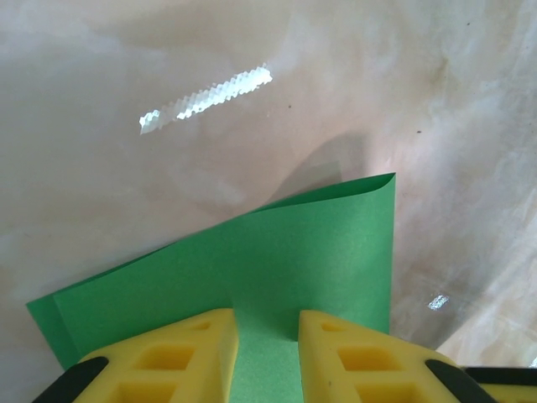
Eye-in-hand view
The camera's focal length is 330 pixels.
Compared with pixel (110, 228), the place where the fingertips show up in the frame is lower.
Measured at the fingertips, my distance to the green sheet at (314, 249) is 1.0 inches.
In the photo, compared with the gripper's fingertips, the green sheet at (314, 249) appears higher.
